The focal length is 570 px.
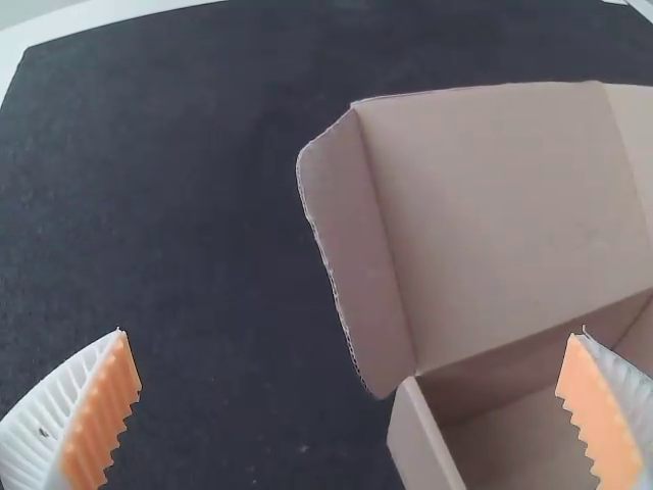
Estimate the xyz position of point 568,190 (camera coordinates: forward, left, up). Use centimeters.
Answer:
(28.0, -11.6, 3.5)

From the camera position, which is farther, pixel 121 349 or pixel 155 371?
pixel 155 371

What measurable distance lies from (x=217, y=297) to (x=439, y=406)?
17.3cm

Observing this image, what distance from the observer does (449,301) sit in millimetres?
255

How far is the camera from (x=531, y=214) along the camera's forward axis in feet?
0.892

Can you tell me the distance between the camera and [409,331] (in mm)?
248

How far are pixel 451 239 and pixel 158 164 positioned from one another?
0.309 m

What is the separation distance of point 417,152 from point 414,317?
0.251 feet

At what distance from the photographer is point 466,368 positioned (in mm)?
264

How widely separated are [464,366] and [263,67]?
0.430 m

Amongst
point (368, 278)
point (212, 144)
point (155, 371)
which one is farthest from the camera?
point (212, 144)

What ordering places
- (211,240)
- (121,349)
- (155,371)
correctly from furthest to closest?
1. (211,240)
2. (155,371)
3. (121,349)

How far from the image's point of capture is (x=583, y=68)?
62.5 centimetres

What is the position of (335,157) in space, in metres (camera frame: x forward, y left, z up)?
(0.206, 0.006, 0.036)

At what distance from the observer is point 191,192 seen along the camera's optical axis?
1.461 feet

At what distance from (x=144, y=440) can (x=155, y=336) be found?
77 mm

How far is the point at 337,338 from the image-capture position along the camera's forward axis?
14.31 inches

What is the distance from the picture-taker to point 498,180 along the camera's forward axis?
10.59 inches

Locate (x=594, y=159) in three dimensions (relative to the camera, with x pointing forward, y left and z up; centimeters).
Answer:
(28.9, -13.7, 5.4)

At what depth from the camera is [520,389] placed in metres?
0.325

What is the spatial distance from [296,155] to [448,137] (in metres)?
0.236

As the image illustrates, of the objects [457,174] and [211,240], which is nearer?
[457,174]
